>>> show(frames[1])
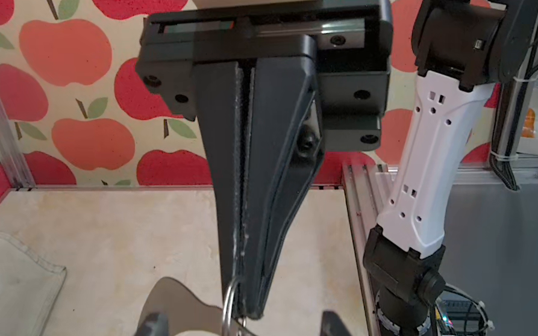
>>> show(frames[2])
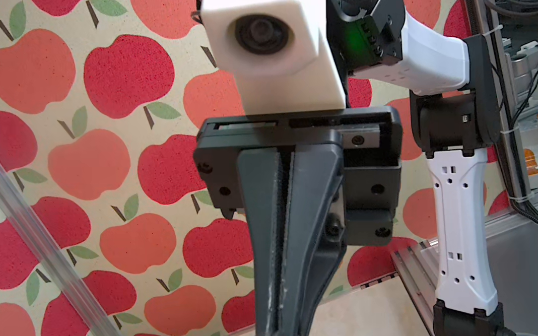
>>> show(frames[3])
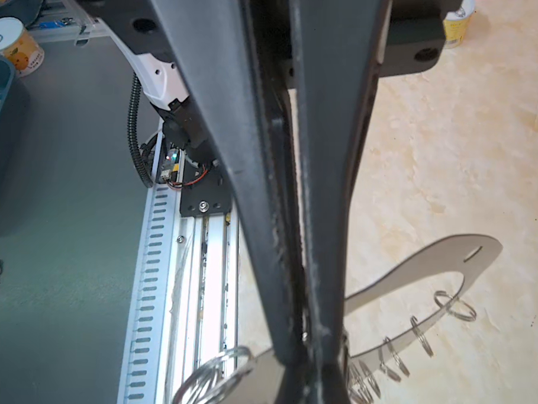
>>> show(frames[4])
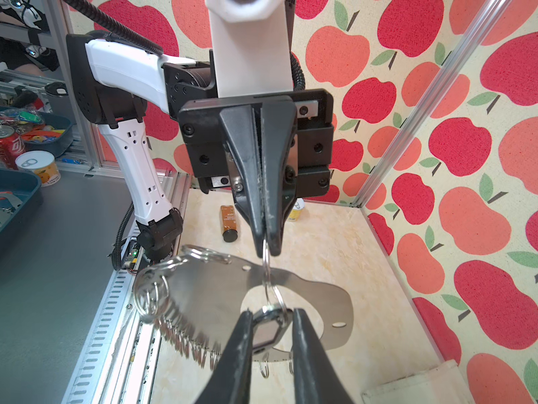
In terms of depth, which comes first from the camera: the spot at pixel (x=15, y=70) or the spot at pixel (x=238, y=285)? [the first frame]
the spot at pixel (x=238, y=285)
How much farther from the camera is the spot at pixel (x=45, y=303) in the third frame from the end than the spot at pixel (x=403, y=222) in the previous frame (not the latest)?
24.3 centimetres
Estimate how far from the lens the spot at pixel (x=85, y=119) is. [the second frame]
about 70.2 centimetres
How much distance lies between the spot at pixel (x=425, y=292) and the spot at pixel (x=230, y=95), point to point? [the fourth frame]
about 83.5 centimetres
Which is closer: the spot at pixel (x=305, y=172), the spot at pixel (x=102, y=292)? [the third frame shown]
the spot at pixel (x=305, y=172)
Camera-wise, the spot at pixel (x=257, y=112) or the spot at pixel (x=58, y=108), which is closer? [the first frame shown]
the spot at pixel (x=257, y=112)
